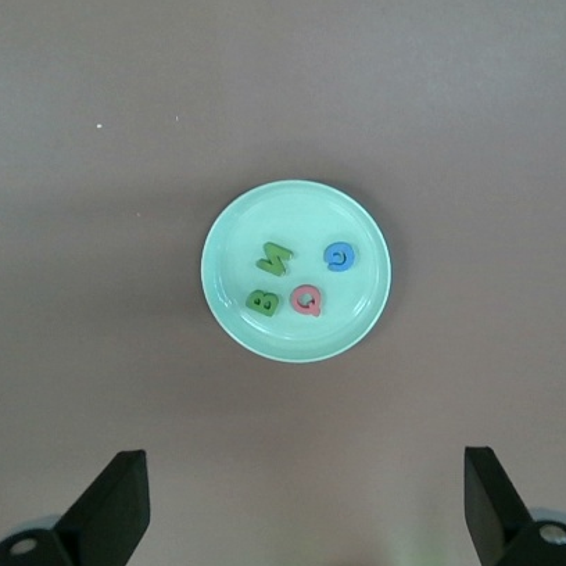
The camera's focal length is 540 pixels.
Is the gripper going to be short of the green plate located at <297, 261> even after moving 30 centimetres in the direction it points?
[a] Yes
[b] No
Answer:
[a] Yes
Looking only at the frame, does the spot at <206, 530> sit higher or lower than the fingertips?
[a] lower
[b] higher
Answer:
[a] lower
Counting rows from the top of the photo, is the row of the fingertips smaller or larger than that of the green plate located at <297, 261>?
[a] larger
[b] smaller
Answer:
[a] larger
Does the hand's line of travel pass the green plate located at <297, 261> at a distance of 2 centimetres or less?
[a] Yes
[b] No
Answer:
[b] No
